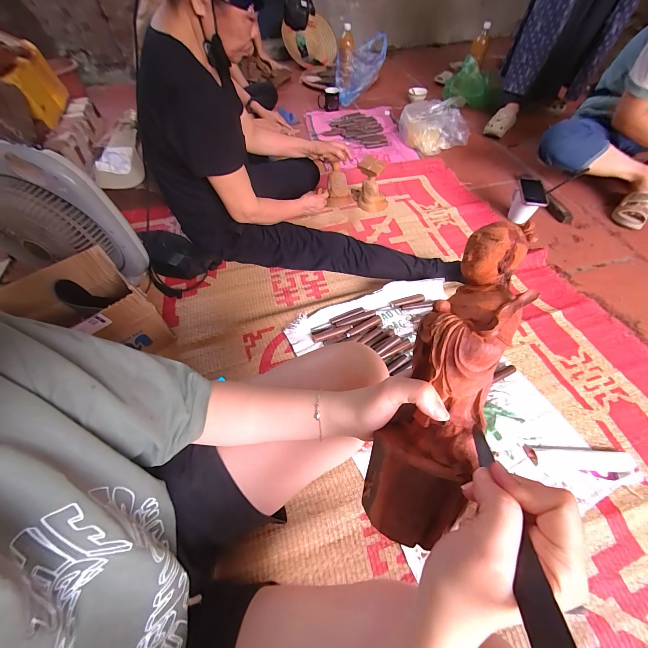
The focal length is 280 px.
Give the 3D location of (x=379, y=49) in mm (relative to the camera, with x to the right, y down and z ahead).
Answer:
(292, -1457, 1484)

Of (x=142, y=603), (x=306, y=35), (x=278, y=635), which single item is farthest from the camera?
(x=306, y=35)

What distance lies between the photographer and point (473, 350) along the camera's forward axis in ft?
0.67

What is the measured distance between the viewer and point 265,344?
30.48 inches

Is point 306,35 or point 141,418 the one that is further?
point 306,35

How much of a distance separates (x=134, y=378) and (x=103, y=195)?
0.64 meters

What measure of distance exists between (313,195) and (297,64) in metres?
1.60

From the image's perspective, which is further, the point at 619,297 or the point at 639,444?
the point at 619,297

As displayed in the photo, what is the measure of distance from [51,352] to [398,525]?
290mm

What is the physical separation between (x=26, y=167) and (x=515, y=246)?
0.89m

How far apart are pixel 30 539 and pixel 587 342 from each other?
1.08m

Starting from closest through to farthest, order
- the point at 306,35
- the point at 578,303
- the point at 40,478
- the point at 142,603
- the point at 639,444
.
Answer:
1. the point at 40,478
2. the point at 142,603
3. the point at 639,444
4. the point at 578,303
5. the point at 306,35

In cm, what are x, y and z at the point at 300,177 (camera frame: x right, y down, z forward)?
(-9.8, -60.9, 116.1)

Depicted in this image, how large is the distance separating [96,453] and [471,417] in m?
0.31

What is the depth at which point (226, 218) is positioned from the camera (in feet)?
2.58

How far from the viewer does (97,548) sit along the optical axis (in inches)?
8.43

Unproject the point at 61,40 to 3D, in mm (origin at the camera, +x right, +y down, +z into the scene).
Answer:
(-1510, -1632, 1611)

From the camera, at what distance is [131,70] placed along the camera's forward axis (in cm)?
173.0

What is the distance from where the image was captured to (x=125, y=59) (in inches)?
66.52

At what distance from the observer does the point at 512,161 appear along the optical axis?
4.185 ft

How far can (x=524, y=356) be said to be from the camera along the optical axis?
73.7 centimetres

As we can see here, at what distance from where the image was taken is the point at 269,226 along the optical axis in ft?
2.80
